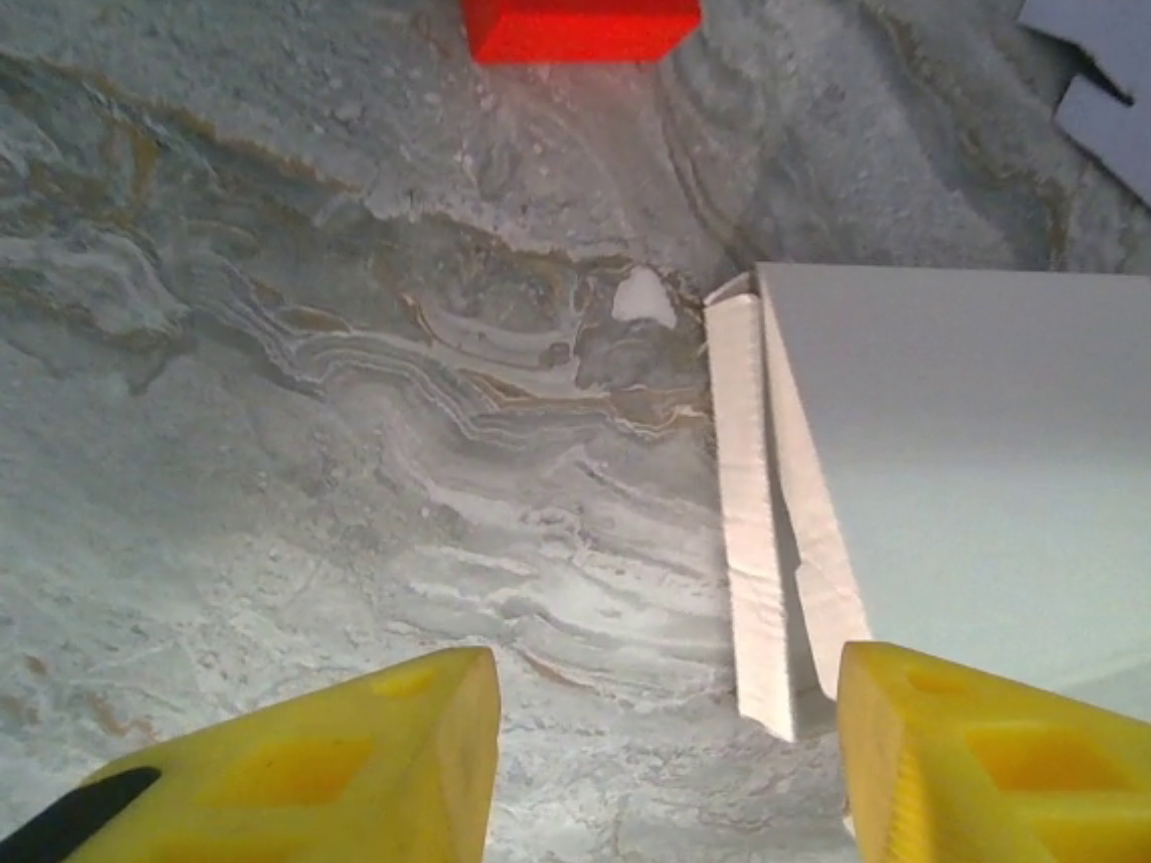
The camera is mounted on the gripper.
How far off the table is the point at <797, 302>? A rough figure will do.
0.04 m.
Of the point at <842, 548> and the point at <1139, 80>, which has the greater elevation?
The point at <842, 548>.
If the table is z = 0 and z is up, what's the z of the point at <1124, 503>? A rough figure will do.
0.07 m.
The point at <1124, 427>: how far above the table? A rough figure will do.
0.06 m.
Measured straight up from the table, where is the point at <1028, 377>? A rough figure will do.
0.05 m.
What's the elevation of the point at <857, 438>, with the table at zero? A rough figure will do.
0.05 m.
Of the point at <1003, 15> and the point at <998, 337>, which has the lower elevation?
The point at <1003, 15>.
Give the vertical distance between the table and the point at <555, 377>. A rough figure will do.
0.00 m.
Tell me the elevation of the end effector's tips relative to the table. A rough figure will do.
0.13 m.
